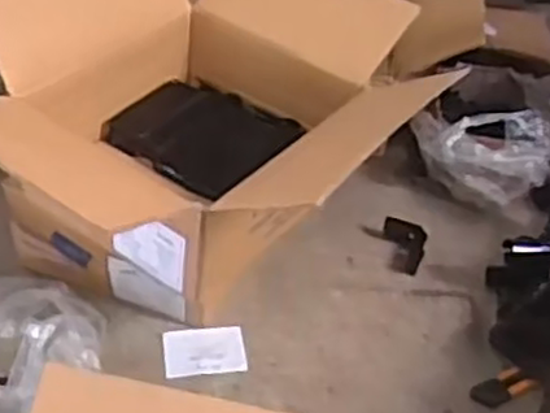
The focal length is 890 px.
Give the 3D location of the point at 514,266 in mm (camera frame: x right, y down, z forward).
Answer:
(307, 77, 1141)

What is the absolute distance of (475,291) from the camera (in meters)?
1.163

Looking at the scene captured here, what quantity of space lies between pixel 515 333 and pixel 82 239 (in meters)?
0.534

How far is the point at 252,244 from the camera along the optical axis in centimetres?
101.2

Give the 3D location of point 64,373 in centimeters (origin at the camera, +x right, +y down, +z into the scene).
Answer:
(-19.2, 15.2, 81.2)

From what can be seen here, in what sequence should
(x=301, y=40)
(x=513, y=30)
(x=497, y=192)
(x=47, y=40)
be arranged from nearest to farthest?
(x=47, y=40)
(x=301, y=40)
(x=497, y=192)
(x=513, y=30)

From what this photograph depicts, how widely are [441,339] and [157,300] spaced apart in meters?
0.351

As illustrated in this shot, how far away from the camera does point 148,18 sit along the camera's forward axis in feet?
3.729

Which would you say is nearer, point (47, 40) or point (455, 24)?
point (47, 40)

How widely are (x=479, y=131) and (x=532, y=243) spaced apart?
0.217m

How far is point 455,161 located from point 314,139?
0.392 meters

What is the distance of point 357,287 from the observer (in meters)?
1.172

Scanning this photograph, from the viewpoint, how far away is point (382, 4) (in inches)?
45.00

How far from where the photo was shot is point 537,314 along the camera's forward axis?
1076 millimetres

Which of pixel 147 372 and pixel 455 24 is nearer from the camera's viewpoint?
pixel 147 372

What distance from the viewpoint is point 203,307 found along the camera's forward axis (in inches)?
42.28

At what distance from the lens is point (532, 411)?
1014 millimetres

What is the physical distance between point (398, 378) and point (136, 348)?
313 millimetres

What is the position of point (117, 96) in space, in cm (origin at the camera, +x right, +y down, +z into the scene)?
(-20.3, -14.1, 114.2)

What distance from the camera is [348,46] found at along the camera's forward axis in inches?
44.37

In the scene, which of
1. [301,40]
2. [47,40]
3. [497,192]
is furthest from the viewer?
[497,192]

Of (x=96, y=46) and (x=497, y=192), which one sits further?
(x=497, y=192)

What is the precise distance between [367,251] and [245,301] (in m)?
0.210
